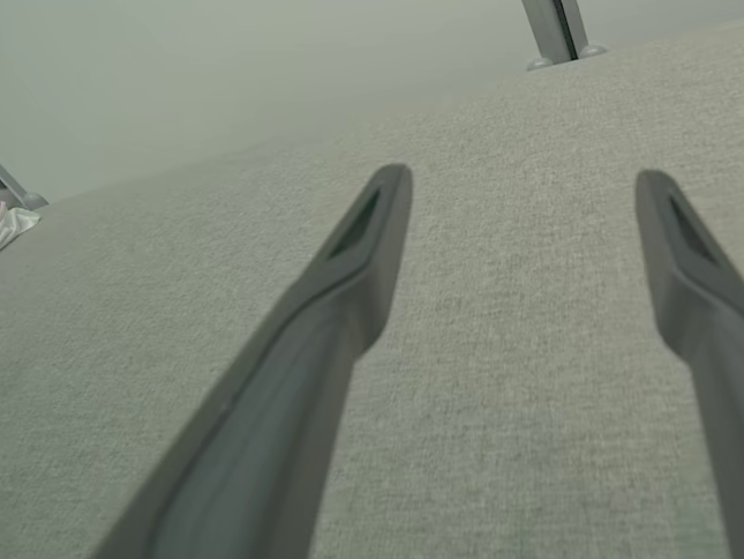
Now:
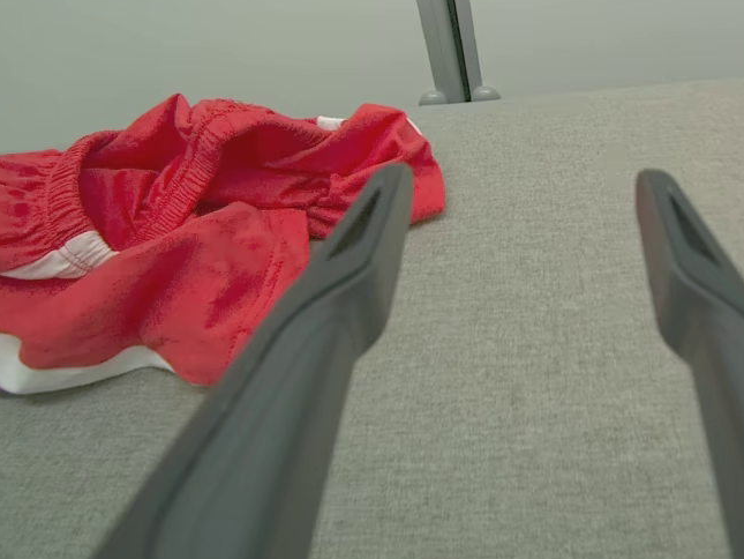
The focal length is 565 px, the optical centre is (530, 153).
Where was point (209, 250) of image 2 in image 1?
hidden
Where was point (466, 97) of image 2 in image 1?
[573, 57]
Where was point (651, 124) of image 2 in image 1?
out of view
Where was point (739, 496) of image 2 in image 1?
on the gripper
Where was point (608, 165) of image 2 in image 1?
out of view
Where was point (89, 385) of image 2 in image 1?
hidden
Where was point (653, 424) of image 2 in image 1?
out of view
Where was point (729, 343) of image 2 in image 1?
on the gripper
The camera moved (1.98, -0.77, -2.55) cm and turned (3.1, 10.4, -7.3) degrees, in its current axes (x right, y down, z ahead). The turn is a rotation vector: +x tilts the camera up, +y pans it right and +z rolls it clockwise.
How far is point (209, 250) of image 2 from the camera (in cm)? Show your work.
Match in image 1: hidden, so can't triangulate
Depth by eye: about 23.5 cm
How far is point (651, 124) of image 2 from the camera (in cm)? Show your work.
Match in image 1: out of view, so can't triangulate
Depth by eye: about 38.3 cm
